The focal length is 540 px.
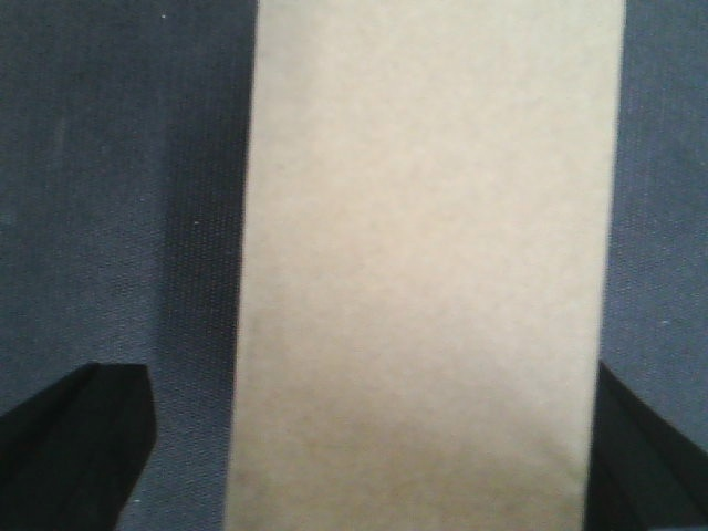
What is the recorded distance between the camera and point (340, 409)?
0.245 ft

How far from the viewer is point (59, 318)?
22.2 centimetres

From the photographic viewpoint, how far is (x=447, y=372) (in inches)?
2.91

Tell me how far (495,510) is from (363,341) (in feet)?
0.092

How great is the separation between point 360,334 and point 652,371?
20.9 cm

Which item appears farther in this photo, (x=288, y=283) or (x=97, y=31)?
(x=97, y=31)

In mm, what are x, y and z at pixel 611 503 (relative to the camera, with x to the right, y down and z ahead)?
(36, 35, 72)

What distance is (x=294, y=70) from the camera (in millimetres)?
78

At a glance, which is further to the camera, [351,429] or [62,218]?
[62,218]

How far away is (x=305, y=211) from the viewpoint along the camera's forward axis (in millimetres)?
76

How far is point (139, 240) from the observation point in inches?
8.77

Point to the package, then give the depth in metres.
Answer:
(425, 243), 0.074 metres

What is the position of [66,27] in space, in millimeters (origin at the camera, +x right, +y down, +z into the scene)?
(-108, -85, 216)

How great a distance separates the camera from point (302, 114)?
77 mm

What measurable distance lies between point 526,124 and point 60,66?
0.200m

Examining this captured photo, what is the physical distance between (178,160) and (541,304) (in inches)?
6.94

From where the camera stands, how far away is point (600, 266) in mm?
75
